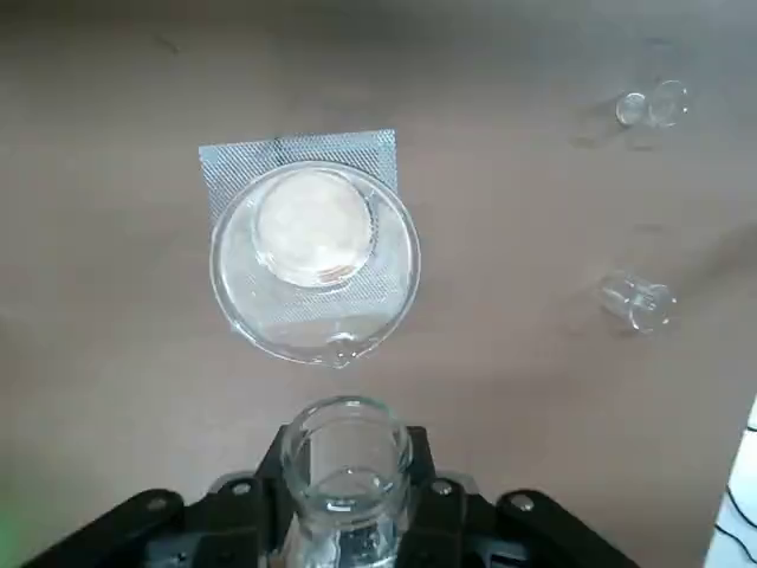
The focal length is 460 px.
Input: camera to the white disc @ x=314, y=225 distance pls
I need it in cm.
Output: 30.6
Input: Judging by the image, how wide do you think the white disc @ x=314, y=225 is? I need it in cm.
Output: 7.7
